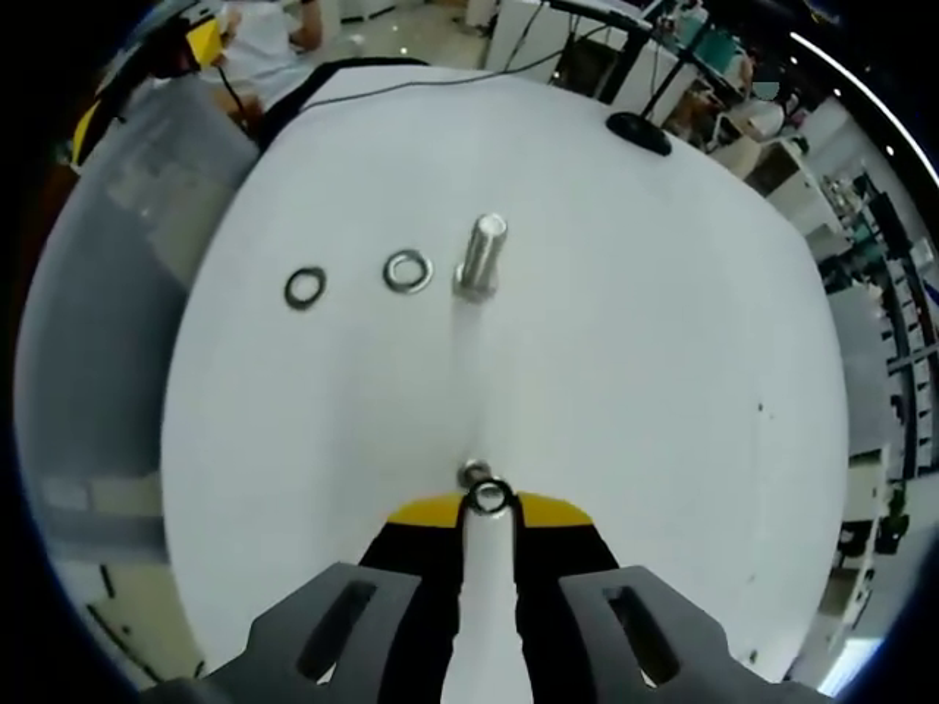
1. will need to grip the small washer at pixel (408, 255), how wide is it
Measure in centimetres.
Something like 3.5cm.
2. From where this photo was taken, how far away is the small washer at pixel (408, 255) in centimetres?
Roughly 21.4cm from the viewpoint.
